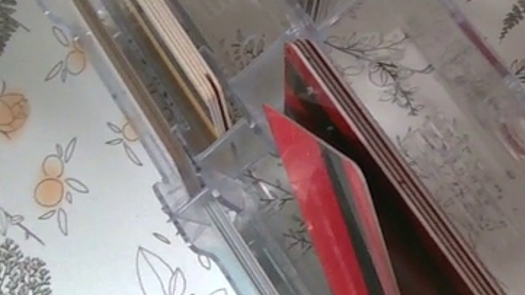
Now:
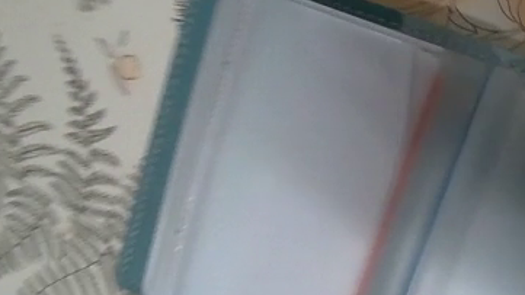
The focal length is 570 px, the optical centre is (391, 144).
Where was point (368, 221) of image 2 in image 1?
out of view
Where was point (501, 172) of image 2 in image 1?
out of view
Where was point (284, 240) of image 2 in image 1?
out of view
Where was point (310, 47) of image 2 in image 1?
out of view
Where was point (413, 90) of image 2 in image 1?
out of view
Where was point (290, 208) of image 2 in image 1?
out of view
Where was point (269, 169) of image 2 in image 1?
out of view
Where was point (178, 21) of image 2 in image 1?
out of view
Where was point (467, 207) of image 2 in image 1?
out of view
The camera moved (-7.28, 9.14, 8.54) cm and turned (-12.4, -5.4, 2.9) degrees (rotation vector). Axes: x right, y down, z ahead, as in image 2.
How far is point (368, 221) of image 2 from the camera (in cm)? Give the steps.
Match in image 1: out of view, so can't triangulate
Depth by eye: about 13.6 cm
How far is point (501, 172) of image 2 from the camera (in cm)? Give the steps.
Match in image 1: out of view, so can't triangulate
Depth by eye: about 12.8 cm
